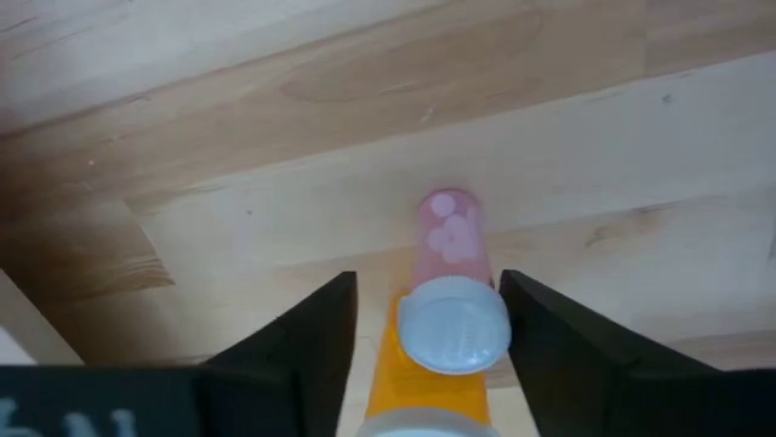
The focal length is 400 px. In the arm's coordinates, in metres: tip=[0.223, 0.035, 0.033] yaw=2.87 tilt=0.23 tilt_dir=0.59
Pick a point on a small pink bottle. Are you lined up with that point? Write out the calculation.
Small pink bottle: at (451, 240)
Going straight down, the gripper lands at: (428, 287)
Gap right in the image ≈ 0.005 m
Gap up in the image ≈ 0.007 m
Image right, in the arm's axes = (cos(yaw), sin(yaw)) = (cos(2.87), sin(2.87)) = (-0.963, 0.268)
Image up, in the arm's axes = (-sin(yaw), cos(yaw)) = (-0.268, -0.963)
Move = gap right * image right + gap up * image up = 0.005 * (-0.963, 0.268) + 0.007 * (-0.268, -0.963) = (-0.007, -0.005) m
Goal = tip + move = (0.223, 0.035) + (-0.007, -0.005) = (0.216, 0.030) m
Distance to move = sqrt((-0.007)^2 + (-0.005)^2) = 0.009 m
Lined up (within 0.02 m)? 0.009 < 0.02, so yes
